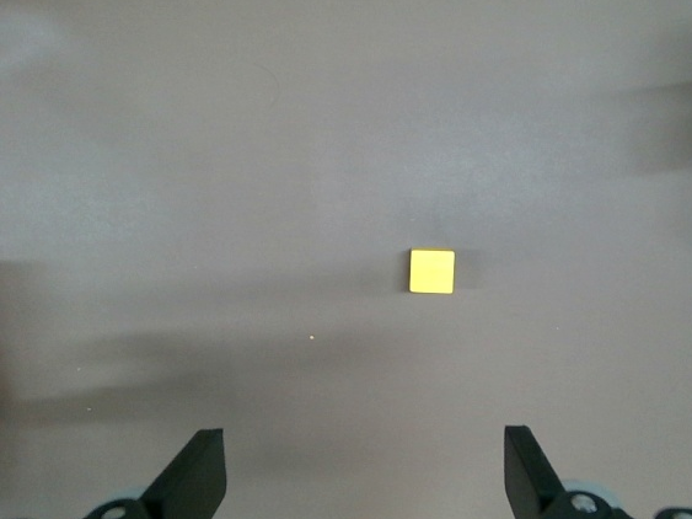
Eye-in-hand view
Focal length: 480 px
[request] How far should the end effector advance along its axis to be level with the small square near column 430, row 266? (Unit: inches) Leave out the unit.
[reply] 15.2
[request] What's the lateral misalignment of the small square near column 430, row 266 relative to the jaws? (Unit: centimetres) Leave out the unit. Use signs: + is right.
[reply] 5.4
